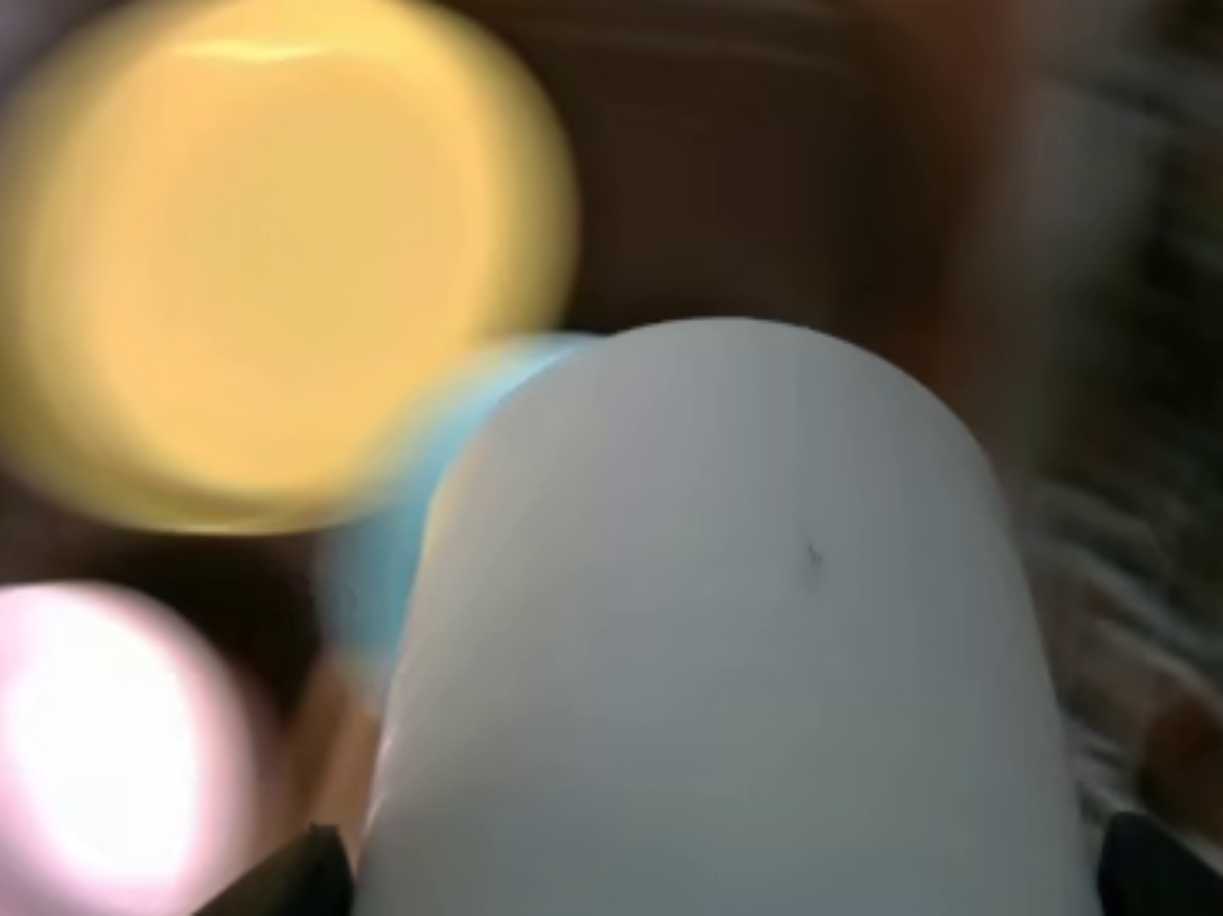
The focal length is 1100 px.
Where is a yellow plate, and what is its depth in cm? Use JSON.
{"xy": [261, 220], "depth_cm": 36.2}
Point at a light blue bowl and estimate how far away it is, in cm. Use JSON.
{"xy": [372, 547], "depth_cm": 29.0}
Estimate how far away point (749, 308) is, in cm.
33.9
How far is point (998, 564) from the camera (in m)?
0.097
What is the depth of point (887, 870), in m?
0.072
